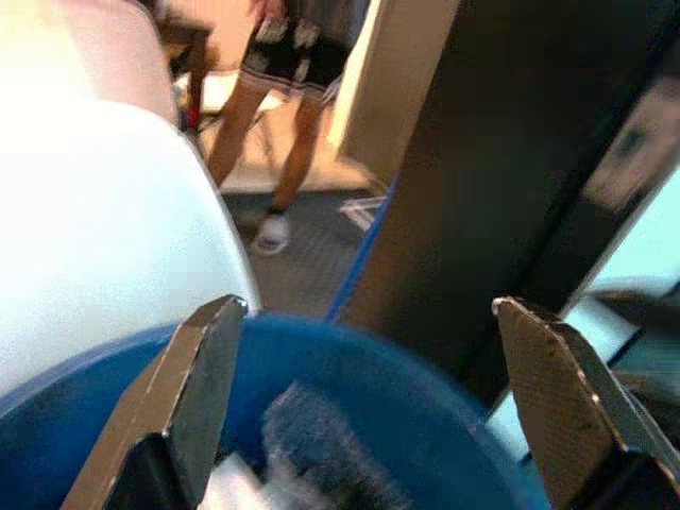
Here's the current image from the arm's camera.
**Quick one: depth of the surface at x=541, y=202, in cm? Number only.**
33.4

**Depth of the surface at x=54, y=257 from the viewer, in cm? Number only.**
32.1

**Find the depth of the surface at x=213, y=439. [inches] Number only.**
3.3

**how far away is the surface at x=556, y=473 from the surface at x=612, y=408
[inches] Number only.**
0.7

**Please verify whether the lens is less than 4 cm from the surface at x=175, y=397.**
No.

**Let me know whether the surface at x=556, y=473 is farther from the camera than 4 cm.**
Yes.

